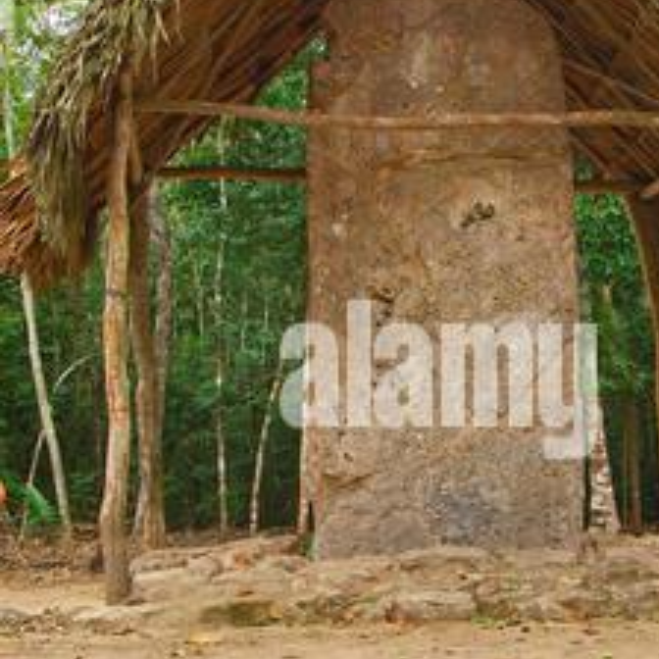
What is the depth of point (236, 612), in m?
5.129
